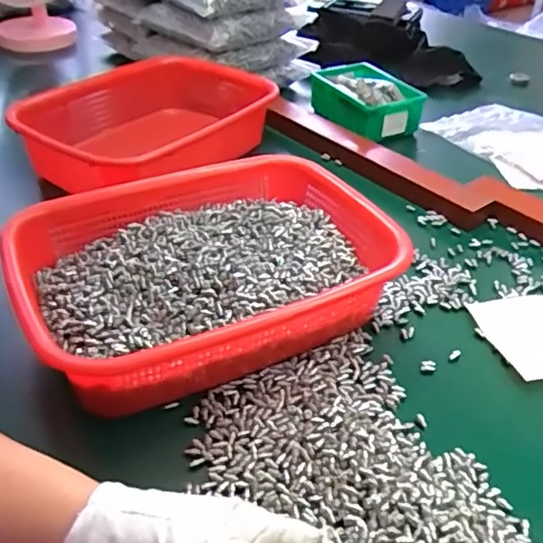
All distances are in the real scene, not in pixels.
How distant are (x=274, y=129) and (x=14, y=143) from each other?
0.80m

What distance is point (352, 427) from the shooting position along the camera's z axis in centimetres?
37.4

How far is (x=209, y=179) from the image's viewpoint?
1.749ft

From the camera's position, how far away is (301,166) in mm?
538

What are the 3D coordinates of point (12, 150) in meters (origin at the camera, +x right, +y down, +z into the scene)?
(-0.590, -0.275, 1.300)

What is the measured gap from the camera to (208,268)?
454 millimetres

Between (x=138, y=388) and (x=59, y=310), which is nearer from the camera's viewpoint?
(x=138, y=388)

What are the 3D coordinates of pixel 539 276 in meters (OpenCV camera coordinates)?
(0.250, 0.004, 0.539)

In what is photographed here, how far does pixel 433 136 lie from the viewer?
781 mm

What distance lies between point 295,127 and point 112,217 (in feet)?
1.05

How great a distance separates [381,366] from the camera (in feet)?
1.43

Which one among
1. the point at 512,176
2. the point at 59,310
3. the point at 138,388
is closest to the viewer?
the point at 138,388

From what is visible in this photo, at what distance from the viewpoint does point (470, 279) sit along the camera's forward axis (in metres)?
0.53

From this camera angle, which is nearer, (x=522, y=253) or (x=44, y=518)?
(x=44, y=518)

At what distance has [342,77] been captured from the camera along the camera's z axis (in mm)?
809

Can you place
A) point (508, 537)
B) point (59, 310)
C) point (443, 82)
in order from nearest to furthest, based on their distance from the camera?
point (508, 537) → point (59, 310) → point (443, 82)

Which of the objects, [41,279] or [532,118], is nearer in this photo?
[41,279]

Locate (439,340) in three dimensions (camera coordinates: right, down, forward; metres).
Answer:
(0.137, 0.056, 0.471)

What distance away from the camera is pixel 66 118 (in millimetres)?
696

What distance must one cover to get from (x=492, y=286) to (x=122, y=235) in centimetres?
33.1

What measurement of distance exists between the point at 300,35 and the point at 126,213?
0.51m

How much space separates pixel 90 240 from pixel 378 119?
414 millimetres

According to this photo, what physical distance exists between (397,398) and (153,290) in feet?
0.65
